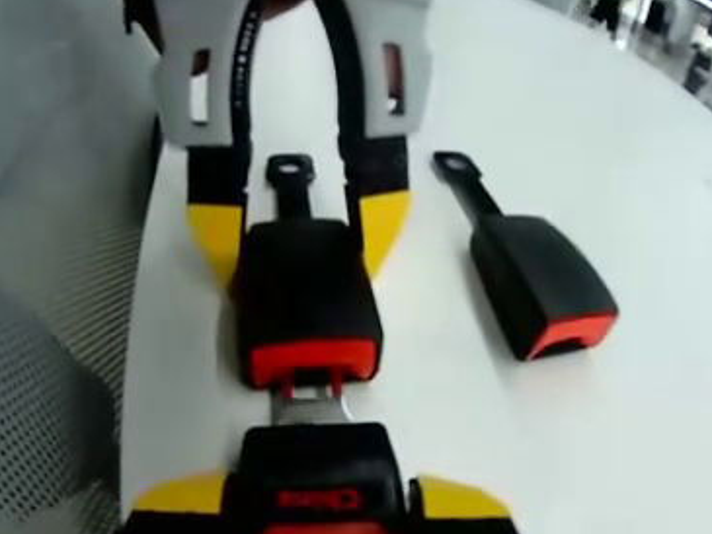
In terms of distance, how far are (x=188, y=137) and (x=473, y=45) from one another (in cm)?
52.5

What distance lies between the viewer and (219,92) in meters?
0.124

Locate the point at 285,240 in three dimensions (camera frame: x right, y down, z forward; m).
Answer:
(-0.028, -0.011, 0.165)

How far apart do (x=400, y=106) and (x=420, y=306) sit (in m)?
0.089

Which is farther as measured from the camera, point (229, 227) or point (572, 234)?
point (572, 234)

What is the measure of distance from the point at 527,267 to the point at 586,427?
76 mm

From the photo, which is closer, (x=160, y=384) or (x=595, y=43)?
(x=160, y=384)

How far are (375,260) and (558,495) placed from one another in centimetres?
12.5

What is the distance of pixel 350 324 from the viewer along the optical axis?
5.37 inches

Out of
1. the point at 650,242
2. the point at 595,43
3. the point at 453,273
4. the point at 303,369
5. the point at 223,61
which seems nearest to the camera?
the point at 223,61

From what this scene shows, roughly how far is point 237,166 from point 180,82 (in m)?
0.037

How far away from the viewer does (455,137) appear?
0.302 metres

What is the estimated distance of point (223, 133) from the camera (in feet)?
0.431

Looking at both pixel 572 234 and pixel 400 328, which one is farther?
pixel 572 234

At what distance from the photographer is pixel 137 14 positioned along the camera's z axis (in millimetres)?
114

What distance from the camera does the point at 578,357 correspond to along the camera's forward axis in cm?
17.6

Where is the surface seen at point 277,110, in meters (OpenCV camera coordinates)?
(-0.058, -0.124, 0.303)

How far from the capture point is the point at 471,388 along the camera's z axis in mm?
160

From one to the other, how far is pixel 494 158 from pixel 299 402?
0.233 meters

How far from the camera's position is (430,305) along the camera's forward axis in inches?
7.35

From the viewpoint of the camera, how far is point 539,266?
6.72 inches

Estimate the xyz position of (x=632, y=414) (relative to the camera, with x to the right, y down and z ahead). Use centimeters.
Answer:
(13.7, 6.7, 15.7)

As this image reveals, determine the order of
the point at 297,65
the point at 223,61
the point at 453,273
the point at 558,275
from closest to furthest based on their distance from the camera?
the point at 223,61 → the point at 558,275 → the point at 453,273 → the point at 297,65
